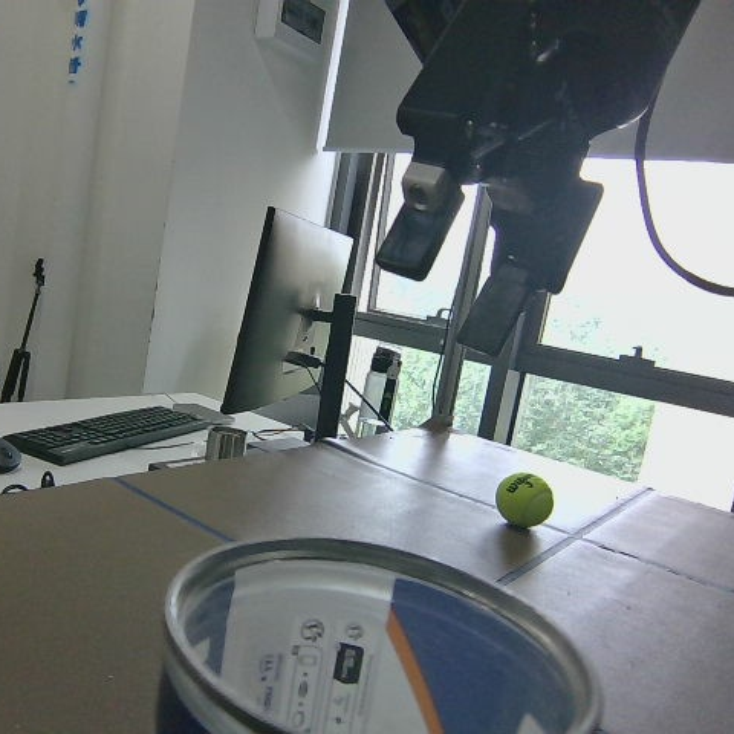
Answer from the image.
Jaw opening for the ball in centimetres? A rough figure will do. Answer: 6cm
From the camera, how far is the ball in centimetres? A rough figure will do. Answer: 85cm
